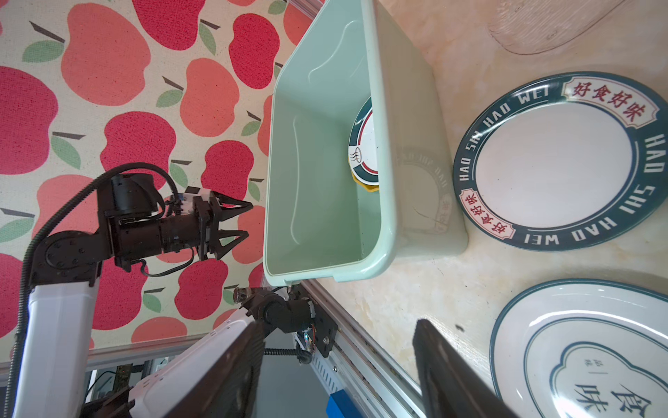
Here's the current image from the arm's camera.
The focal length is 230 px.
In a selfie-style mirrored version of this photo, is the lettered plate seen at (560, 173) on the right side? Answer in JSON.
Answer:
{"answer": "no"}
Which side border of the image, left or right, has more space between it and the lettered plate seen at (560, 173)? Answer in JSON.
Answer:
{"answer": "left"}
